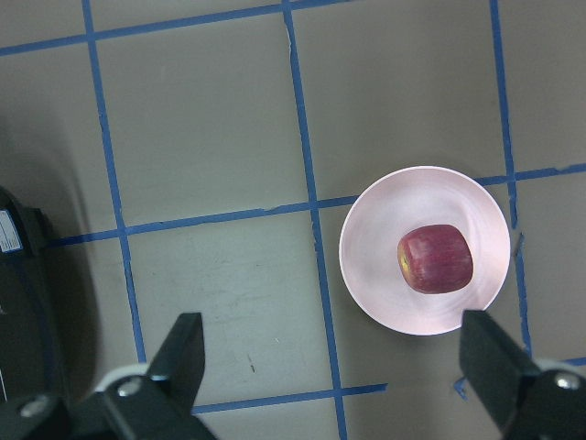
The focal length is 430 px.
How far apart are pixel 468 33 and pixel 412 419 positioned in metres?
0.475

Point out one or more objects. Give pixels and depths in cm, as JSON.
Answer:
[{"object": "dark red apple", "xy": [437, 259], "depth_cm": 44.3}, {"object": "wide pale pink plate", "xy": [380, 276], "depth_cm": 51.8}]

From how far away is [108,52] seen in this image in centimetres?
51.3

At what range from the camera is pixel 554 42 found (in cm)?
50.3

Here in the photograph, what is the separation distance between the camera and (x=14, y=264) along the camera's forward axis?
0.461 meters

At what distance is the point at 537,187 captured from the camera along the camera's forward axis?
0.514 metres

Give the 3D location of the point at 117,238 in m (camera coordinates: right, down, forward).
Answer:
(-0.225, 0.025, 0.528)

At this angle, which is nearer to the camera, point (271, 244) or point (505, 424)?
point (505, 424)

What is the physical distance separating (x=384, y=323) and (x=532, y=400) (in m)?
0.417

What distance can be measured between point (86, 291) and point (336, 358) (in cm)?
32.3

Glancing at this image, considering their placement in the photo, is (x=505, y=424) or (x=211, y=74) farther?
(x=211, y=74)

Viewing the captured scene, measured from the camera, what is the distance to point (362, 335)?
531mm

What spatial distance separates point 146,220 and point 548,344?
51.8cm

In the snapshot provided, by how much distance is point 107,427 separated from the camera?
92 millimetres

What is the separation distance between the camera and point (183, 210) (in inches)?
20.64

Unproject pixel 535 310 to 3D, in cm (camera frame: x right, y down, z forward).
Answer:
(28.8, 11.3, 52.4)

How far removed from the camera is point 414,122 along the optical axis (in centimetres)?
51.2
